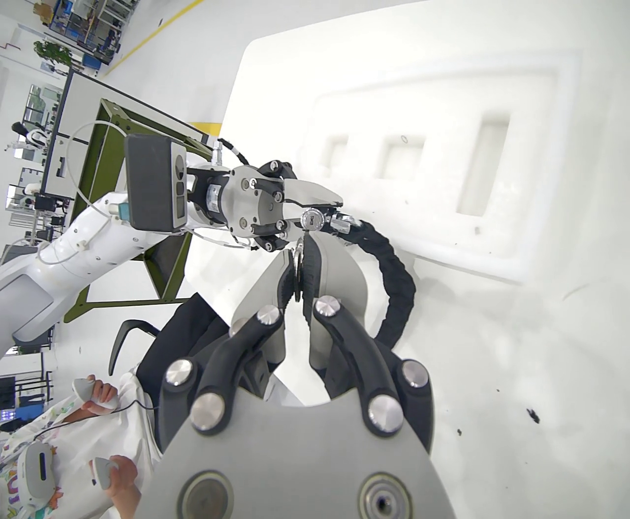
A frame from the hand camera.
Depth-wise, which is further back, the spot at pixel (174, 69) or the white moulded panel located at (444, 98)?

spot at pixel (174, 69)

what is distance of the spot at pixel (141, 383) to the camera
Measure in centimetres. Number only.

69.8

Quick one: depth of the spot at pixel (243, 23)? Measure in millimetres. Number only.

1579

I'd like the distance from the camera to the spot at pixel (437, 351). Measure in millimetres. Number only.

253

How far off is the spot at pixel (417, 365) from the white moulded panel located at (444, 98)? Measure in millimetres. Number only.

281

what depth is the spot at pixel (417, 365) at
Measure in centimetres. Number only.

7.0

